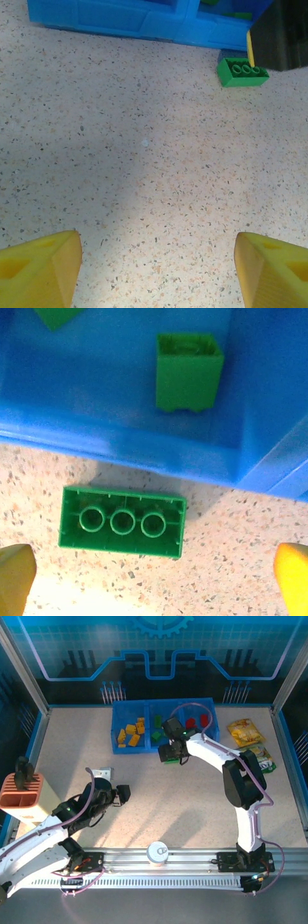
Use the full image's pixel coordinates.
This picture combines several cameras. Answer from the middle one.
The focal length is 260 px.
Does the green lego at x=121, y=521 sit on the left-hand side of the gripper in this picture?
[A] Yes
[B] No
A
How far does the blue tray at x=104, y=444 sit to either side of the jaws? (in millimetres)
19 millimetres to the left.
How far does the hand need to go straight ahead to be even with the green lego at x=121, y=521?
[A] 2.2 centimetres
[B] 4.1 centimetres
B
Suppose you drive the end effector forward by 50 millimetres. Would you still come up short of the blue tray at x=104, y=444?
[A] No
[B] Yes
A
